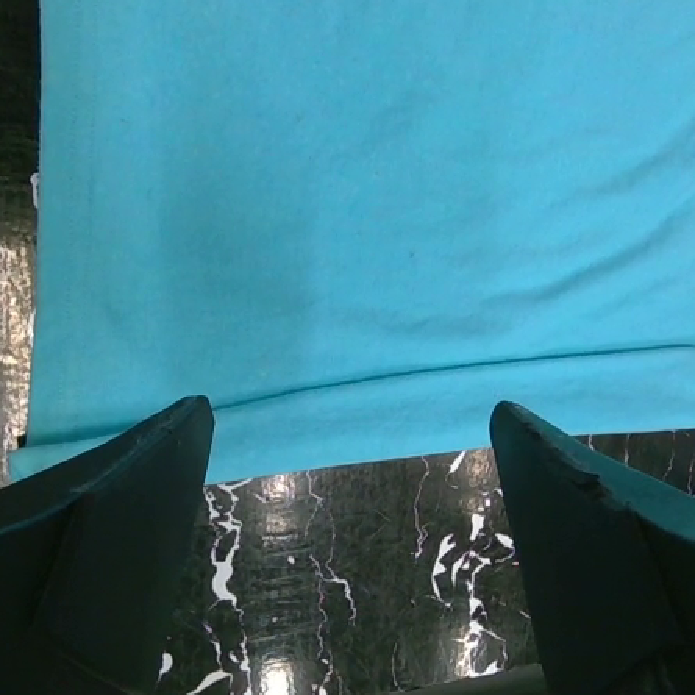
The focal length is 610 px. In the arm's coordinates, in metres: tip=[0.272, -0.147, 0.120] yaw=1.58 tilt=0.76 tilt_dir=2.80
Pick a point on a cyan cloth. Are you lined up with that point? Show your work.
Cyan cloth: at (364, 199)
Spot straight below the gripper: (269, 341)
Error right in the picture ~ 0.040 m
Error up in the picture ~ 0.059 m
Picture right, in the arm's axes = (cos(yaw), sin(yaw)) = (cos(1.58), sin(1.58)) = (-0.009, 1.000)
Picture up, in the arm's axes = (-sin(yaw), cos(yaw)) = (-1.000, -0.009)
Move = error right * picture right + error up * picture up = 0.040 * (-0.009, 1.000) + 0.059 * (-1.000, -0.009) = (-0.059, 0.039) m
Goal = tip + move = (0.272, -0.147) + (-0.059, 0.039) = (0.213, -0.108) m
Distance to move = sqrt((-0.059)**2 + 0.039**2) = 0.071 m
Lined up (within 0.02 m)? 0.071 >= 0.02, so no
